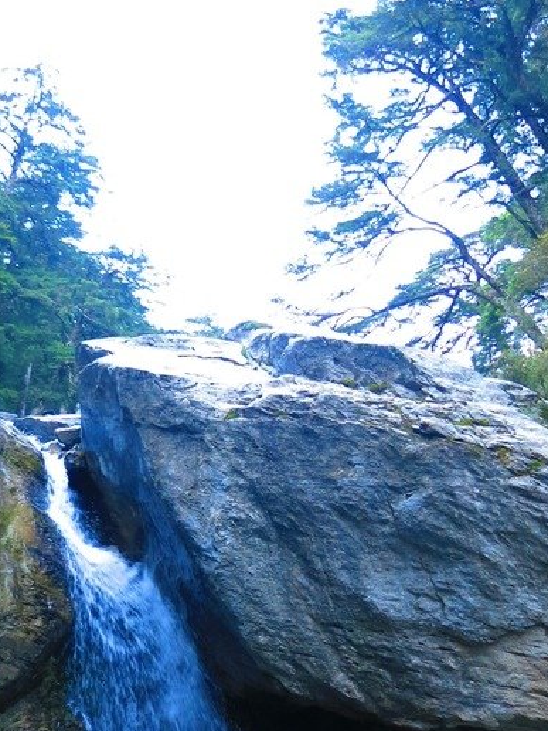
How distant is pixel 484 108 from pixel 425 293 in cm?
629

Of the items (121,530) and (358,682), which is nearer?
(358,682)

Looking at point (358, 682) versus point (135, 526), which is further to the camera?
point (135, 526)

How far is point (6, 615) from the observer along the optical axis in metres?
9.49

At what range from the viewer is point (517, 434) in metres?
8.74

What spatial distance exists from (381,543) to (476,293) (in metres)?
16.6

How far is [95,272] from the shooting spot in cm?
2972

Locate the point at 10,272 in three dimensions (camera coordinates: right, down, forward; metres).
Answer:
(-7.39, -2.53, 24.76)

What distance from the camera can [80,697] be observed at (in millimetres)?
9586

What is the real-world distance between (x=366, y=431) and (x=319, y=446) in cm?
52

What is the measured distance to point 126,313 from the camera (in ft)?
94.0

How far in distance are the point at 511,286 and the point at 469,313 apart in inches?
141

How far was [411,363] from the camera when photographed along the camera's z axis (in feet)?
39.4

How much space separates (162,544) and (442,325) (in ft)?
50.4

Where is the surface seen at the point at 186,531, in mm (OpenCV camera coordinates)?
(-926, 1791, 8824)

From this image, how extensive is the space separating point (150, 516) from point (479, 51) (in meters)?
19.9

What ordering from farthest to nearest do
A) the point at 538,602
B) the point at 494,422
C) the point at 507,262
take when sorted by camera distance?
the point at 507,262
the point at 494,422
the point at 538,602

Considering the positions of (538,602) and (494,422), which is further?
(494,422)

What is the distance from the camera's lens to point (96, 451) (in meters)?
12.3

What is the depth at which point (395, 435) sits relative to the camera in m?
8.43

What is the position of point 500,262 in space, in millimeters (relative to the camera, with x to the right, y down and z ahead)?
(6553, -2922, 23737)

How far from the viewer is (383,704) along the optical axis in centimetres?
793

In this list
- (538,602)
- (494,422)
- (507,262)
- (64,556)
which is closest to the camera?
(538,602)
